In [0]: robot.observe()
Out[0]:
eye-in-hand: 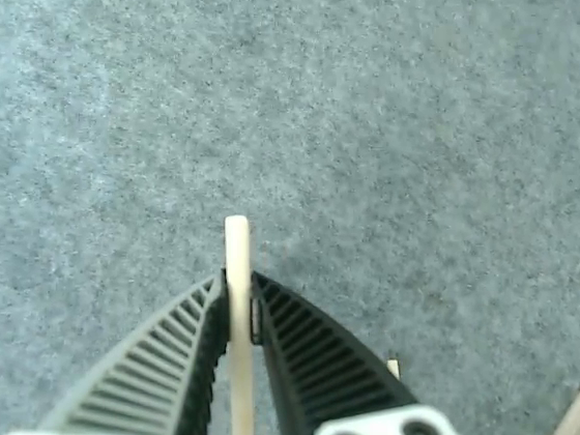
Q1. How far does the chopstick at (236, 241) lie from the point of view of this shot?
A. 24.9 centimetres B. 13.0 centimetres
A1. B

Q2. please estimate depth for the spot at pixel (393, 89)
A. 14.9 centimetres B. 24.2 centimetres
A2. B

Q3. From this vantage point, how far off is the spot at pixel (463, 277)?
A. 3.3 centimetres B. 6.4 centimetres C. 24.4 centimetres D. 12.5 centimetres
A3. C

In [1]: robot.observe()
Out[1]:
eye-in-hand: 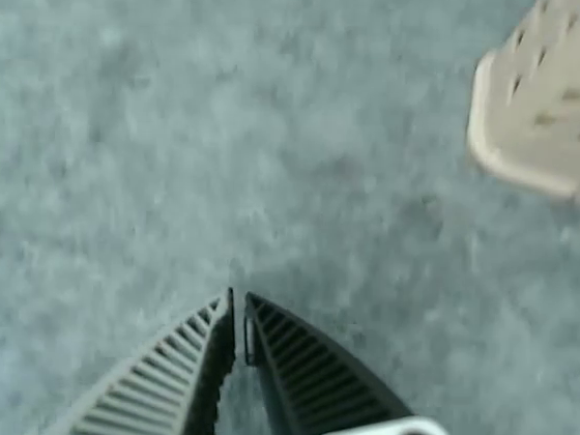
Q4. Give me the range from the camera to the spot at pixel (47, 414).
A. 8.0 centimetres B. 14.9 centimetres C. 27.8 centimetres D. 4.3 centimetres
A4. B

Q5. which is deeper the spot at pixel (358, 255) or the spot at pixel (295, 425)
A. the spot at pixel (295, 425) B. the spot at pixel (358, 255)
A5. B

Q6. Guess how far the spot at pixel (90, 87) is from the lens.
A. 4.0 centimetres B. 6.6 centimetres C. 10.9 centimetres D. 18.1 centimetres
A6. D

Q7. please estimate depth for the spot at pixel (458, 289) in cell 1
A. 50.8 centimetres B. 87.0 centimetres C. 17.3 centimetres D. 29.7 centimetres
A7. C

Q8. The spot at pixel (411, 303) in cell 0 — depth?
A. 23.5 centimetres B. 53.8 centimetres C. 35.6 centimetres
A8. A

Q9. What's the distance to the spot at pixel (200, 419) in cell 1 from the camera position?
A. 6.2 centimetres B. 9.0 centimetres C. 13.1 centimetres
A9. B

